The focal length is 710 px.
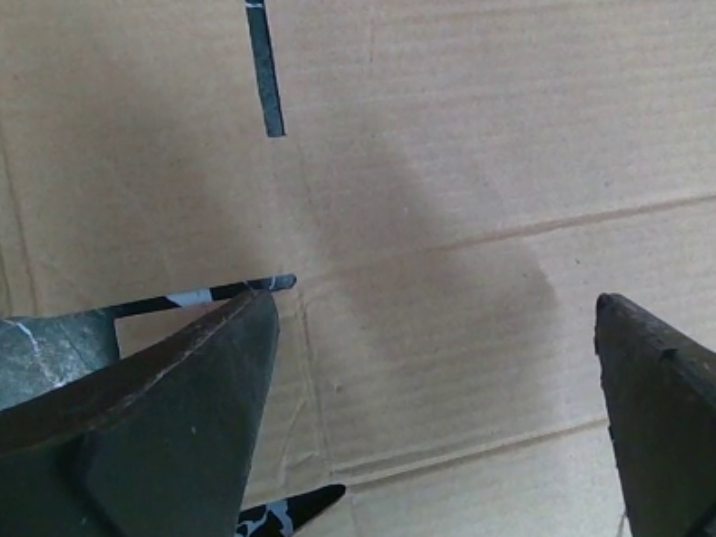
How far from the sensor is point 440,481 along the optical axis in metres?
0.169

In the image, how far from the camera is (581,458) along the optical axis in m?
0.175

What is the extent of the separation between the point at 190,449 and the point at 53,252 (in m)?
0.064

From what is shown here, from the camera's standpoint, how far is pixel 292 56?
0.155m

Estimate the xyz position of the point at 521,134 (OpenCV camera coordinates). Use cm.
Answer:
(3.9, -3.2, 16.5)

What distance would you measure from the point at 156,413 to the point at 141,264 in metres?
0.064

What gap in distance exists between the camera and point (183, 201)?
154 millimetres

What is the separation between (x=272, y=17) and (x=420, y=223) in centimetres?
5.6

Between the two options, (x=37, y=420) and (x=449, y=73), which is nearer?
(x=37, y=420)

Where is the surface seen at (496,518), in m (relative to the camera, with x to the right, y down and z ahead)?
(0.034, 0.060, 0.172)

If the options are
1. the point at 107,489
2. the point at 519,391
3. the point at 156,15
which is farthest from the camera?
the point at 519,391

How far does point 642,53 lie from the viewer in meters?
0.169

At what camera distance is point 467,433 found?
169mm

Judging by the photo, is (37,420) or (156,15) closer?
(37,420)

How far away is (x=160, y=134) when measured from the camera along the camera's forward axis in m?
0.152

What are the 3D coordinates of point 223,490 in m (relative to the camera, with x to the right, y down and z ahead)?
(-0.022, 0.037, 0.125)

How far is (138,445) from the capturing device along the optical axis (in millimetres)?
90

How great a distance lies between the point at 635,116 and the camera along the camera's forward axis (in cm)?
17.0

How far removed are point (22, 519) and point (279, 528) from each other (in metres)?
0.104

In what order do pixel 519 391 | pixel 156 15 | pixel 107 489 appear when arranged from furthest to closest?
pixel 519 391 > pixel 156 15 > pixel 107 489

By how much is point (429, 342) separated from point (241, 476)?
5.3 centimetres

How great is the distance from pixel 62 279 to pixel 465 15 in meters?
0.105

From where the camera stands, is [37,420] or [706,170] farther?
[706,170]
